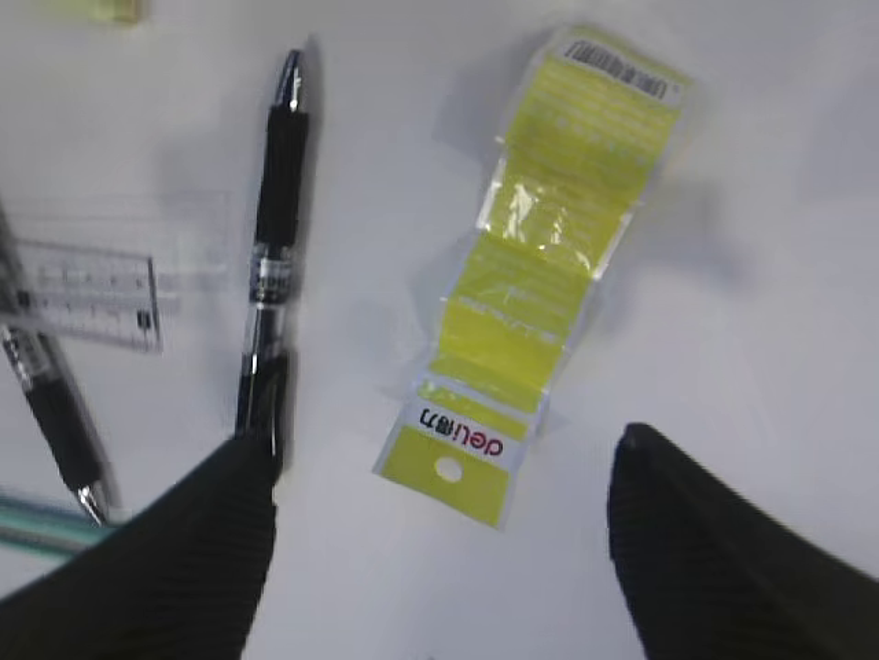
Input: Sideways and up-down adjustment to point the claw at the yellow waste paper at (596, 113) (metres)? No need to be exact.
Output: right 0.04, up 0.05
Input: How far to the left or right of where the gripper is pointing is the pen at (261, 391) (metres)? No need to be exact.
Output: left 0.05
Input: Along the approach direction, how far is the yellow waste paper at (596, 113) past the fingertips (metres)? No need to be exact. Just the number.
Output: 0.06
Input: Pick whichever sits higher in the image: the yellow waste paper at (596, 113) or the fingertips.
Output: the yellow waste paper at (596, 113)
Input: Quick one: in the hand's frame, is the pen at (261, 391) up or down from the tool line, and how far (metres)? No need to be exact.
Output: down 0.04
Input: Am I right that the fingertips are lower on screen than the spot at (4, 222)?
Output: yes
